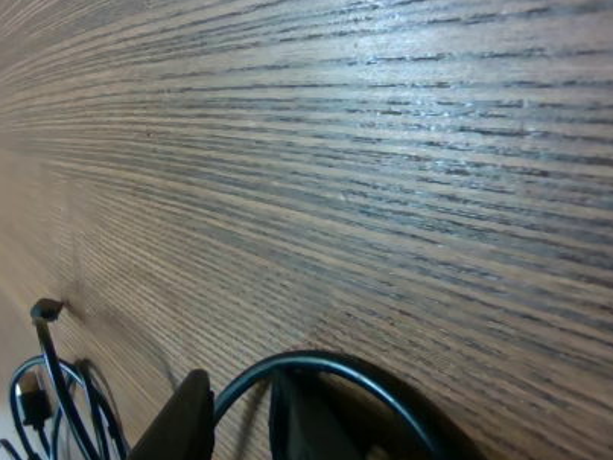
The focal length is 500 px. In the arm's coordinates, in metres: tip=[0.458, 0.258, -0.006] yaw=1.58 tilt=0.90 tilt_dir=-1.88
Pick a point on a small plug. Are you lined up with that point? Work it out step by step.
Small plug: pixel (46, 309)
Where the gripper would land if lowered vertically: (273, 382)
Error right in the image ≈ -0.136 m
Error up in the image ≈ -0.025 m, after correcting for the viewing angle (in raw pixels, the point is above the landing spot)
Image right, in the arm's axes = (cos(yaw), sin(yaw)) = (cos(1.58), sin(1.58)) = (-0.009, 1.000)
Image up, in the arm's axes = (-sin(yaw), cos(yaw)) = (-1.000, -0.009)
Move = error right × image right + error up × image up = -0.136 × (-0.009, 1.000) + (-0.025) × (-1.000, -0.009) = (0.026, -0.136) m
New position = tip + move = (0.458, 0.258) + (0.026, -0.136) = (0.484, 0.122) m
Distance to move = √(0.026² + (-0.136)²) = 0.138 m
Lined up (within 0.02 m)? 0.138 ≥ 0.02, so no
